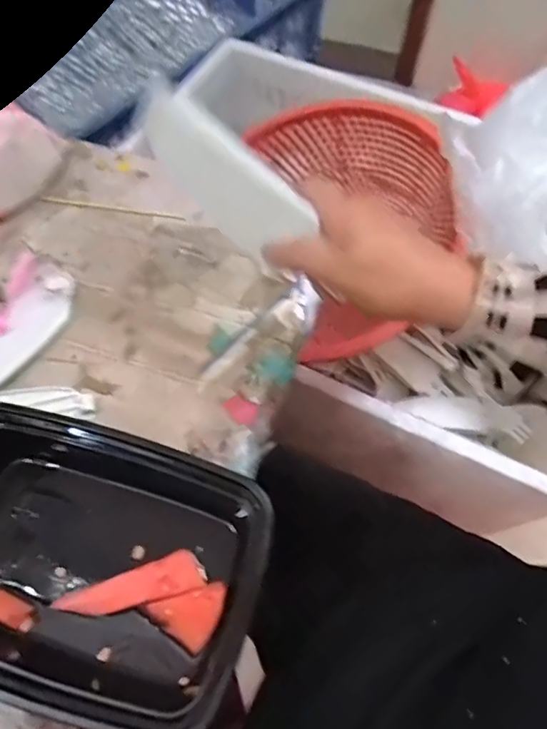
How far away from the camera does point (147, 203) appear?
497mm

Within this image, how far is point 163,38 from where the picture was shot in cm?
150.3

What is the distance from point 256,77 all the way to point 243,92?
0.041m

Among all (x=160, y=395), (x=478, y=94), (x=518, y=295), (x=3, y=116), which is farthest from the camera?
(x=478, y=94)

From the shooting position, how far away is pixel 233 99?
1.122m

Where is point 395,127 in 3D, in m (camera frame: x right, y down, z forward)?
(0.167, -0.327, 0.714)

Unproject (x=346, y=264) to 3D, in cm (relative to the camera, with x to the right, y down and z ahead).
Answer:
(4.3, -5.9, 30.7)

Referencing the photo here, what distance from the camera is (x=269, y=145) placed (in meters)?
0.792

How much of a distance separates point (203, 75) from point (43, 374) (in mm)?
963

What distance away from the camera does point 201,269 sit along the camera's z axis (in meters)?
0.460

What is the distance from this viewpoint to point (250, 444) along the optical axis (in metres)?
0.381

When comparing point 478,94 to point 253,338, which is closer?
point 253,338

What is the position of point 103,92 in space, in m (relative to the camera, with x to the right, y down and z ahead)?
(-0.445, -0.713, 1.357)

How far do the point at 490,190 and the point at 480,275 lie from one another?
33.2 centimetres

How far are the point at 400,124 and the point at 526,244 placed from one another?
0.254m

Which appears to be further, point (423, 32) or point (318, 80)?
point (423, 32)

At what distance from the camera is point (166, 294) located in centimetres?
44.5

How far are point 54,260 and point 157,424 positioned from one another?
0.191 meters

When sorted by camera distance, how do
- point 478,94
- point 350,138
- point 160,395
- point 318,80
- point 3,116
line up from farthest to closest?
1. point 478,94
2. point 318,80
3. point 350,138
4. point 3,116
5. point 160,395

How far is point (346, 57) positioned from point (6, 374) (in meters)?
1.875

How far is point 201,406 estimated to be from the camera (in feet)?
1.292

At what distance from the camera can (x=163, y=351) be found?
41.7cm

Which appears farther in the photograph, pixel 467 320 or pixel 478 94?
pixel 478 94
